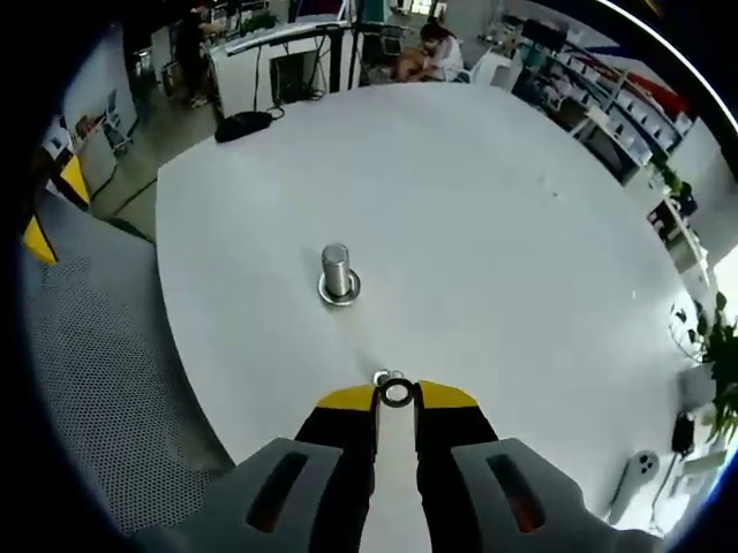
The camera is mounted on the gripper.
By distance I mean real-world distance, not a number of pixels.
Prompt: how far apart point (x=494, y=243) and point (x=211, y=408)
Response: 349 mm

Prompt: Find the depth of point (x=549, y=452).
Response: 166 mm

Prompt: How much more distant than point (x=211, y=408) is point (x=513, y=332)?
Response: 74 mm

Prompt: Report the depth value at point (x=303, y=226).
Response: 249 mm

Prompt: point (x=225, y=159) further than 700 mm from cam
(yes/no)
Response: no

Prompt: From where this photo was taken, how far away is point (x=406, y=356)?
Response: 201 mm

